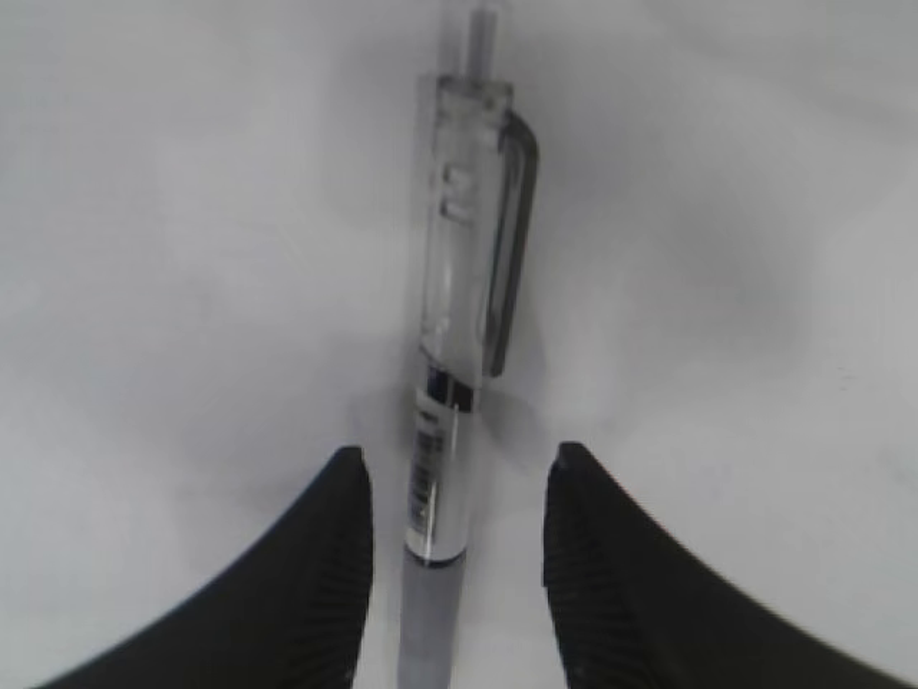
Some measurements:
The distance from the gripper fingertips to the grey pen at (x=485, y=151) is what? Roughly 5.4 cm
